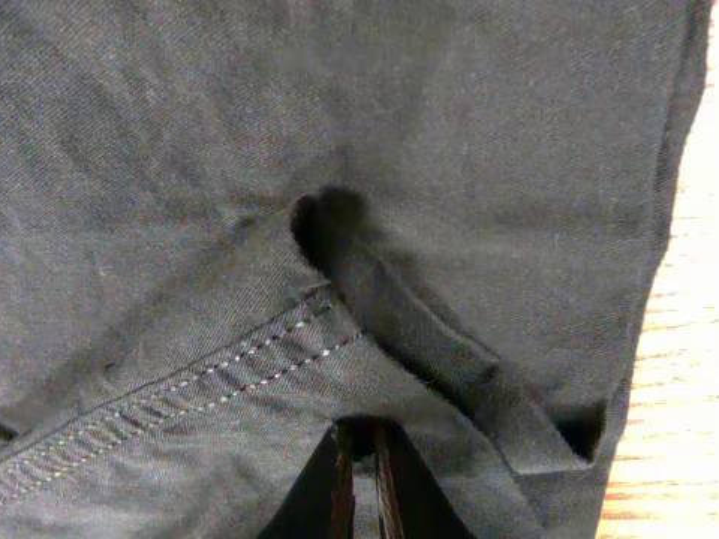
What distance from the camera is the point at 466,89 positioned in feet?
0.228

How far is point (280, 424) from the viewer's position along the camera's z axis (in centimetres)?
10.6

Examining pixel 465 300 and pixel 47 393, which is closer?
pixel 465 300

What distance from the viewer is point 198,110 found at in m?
0.081

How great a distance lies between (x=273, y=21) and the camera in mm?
71

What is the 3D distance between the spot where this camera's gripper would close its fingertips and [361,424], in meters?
0.008

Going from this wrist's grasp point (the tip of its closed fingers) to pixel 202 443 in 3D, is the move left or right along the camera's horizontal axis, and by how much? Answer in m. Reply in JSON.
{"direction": "left", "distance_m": 0.040}

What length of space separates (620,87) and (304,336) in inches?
2.57

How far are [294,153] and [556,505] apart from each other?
0.316ft

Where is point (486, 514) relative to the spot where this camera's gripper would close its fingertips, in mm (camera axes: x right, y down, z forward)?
(27, 23, 18)

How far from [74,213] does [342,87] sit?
0.059 metres

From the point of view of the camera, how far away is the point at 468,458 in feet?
0.338

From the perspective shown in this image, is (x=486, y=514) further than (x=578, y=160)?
Yes

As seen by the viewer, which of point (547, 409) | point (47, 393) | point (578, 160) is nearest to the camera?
point (578, 160)

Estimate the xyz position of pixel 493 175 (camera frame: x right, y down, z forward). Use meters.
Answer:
(0.021, -0.015, 0.075)

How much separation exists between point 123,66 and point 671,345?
10.4cm

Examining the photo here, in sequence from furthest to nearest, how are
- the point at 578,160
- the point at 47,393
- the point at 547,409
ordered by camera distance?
the point at 47,393 → the point at 547,409 → the point at 578,160

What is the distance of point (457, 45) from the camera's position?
6.7 centimetres

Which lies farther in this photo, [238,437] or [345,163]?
[238,437]

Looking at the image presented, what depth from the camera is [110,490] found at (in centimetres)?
13.3

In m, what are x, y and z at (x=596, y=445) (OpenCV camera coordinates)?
(0.048, 0.036, 0.097)

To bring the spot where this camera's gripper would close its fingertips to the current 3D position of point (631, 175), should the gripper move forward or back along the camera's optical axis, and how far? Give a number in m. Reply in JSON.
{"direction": "back", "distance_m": 0.024}

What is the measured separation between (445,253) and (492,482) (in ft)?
0.185

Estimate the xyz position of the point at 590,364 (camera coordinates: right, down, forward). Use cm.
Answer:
(4.3, 1.8, 8.9)

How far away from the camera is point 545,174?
0.073m

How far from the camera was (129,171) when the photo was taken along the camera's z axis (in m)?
0.089
